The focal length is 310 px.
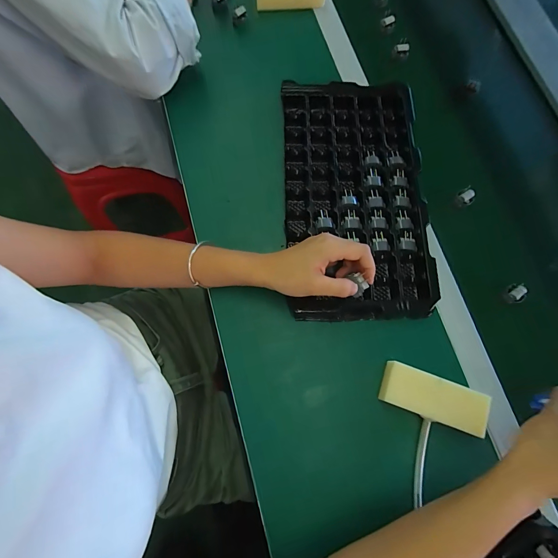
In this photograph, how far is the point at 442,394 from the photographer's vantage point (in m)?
0.370

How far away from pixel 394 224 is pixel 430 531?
1.141 ft

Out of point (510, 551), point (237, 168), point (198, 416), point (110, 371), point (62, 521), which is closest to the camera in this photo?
point (62, 521)

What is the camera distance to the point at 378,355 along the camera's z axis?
0.405 metres

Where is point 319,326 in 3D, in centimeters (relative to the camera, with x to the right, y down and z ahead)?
(5.4, 6.4, 41.5)

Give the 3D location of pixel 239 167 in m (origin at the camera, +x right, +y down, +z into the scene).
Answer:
(-0.094, -0.265, 0.742)

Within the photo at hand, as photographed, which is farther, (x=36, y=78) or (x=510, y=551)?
(x=36, y=78)

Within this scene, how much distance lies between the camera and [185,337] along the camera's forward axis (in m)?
0.525

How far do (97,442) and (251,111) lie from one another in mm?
627

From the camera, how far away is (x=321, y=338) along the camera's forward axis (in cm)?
41.1

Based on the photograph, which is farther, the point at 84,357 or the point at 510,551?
the point at 510,551

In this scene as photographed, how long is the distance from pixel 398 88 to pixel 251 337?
437mm

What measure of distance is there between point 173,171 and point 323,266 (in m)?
0.545

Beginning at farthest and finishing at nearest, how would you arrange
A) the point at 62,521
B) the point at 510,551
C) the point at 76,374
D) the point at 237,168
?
the point at 237,168, the point at 510,551, the point at 76,374, the point at 62,521

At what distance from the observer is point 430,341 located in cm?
40.9

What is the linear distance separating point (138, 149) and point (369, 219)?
535 mm

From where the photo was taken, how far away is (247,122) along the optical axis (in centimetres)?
66.3

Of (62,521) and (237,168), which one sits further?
(237,168)

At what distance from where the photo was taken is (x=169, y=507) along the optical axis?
49.1 centimetres

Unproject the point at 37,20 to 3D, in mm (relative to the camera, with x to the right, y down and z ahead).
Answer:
(-303, -325, 391)

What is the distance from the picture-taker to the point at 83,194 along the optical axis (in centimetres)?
79.1

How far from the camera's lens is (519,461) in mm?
307

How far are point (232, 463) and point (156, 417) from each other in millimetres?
215
